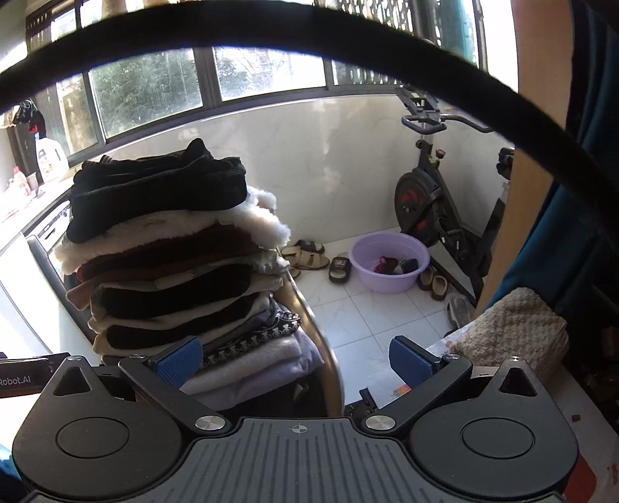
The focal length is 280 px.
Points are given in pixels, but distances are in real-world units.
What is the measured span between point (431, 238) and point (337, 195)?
705mm

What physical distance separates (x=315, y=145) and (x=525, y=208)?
1.333 m

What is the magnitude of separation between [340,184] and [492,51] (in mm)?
1413

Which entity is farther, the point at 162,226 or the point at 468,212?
the point at 468,212

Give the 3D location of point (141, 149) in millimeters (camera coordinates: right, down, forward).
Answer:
(-930, -641, 1447)

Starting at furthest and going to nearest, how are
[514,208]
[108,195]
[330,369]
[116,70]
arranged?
[116,70] > [514,208] > [330,369] > [108,195]

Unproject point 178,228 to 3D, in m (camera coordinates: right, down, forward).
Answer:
(-0.189, -0.043, 0.436)

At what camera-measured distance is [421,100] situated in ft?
4.331

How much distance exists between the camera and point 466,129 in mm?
1412

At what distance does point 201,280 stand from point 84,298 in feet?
0.868

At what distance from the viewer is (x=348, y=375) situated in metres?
1.264

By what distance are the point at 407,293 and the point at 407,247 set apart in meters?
0.318

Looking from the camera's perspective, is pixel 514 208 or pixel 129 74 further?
pixel 129 74

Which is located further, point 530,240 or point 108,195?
point 530,240

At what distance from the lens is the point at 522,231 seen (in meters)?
0.634

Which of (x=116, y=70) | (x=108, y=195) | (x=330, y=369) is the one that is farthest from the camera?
(x=116, y=70)

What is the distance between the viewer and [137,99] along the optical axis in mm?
1391

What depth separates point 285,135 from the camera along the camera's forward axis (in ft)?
5.292

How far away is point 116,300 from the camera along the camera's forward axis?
0.452 metres

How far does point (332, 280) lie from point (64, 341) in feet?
5.280

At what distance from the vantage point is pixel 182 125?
4.912ft

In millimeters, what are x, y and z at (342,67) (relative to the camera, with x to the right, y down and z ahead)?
(318, -1236, 1545)

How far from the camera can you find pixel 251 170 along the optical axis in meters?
1.691
